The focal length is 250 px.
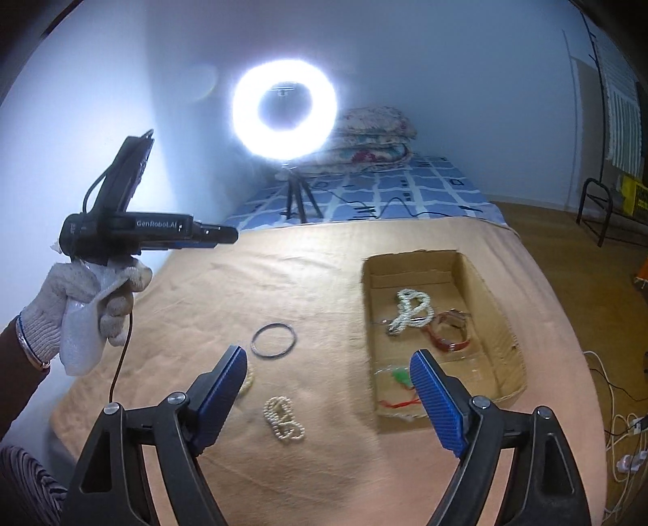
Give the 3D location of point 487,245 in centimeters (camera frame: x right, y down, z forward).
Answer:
(36.4, -8.1, 47.3)

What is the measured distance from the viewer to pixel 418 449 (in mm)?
208

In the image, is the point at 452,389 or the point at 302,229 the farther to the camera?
the point at 302,229

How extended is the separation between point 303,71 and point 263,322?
0.616 meters

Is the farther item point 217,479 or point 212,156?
point 212,156

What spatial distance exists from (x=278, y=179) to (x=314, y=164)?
0.706 ft

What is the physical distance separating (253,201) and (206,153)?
32.2cm

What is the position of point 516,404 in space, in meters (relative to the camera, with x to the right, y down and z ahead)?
(0.234, 0.151, 0.210)

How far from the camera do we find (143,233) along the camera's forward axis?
0.158m

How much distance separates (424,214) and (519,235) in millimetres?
916

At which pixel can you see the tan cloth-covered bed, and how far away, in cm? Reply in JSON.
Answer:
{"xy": [324, 263], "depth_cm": 51.4}

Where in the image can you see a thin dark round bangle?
[273, 340]

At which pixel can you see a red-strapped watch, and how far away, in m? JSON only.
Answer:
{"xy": [450, 334], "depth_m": 0.315}

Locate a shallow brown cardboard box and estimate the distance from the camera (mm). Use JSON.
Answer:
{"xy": [502, 328], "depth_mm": 244}

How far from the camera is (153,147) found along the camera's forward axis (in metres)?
0.551

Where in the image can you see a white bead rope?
(411,310)

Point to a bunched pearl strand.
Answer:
[282, 419]

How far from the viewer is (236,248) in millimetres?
642

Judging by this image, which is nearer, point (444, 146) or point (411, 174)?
point (411, 174)

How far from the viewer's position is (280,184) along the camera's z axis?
118.2 centimetres

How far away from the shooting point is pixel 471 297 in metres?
0.331

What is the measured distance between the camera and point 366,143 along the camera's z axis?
1.021 meters

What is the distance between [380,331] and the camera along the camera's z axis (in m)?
0.343
